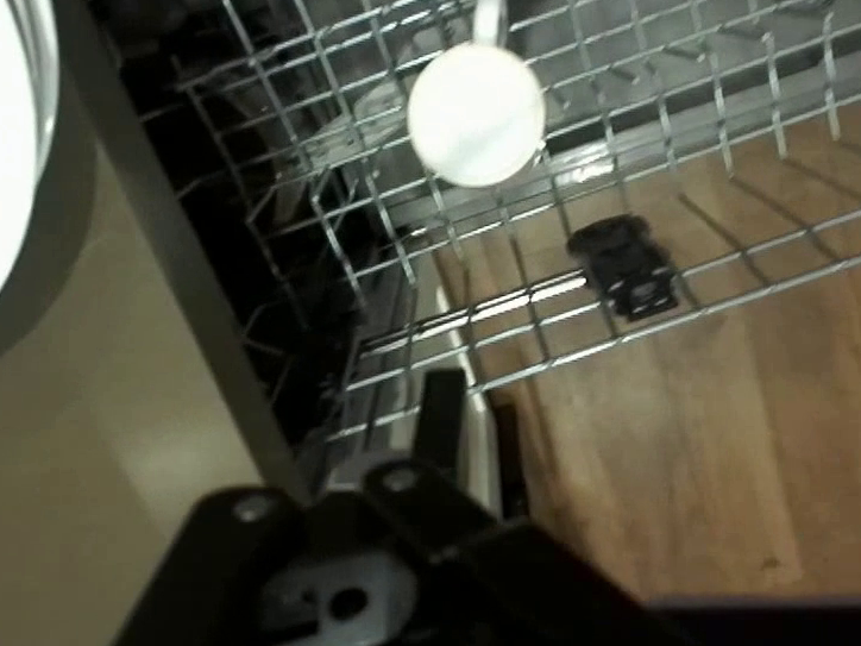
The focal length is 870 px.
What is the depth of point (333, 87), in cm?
59.6
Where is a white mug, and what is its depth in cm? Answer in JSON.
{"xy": [476, 114], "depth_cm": 51.7}
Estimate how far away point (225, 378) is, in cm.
33.5
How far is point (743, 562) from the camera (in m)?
1.53
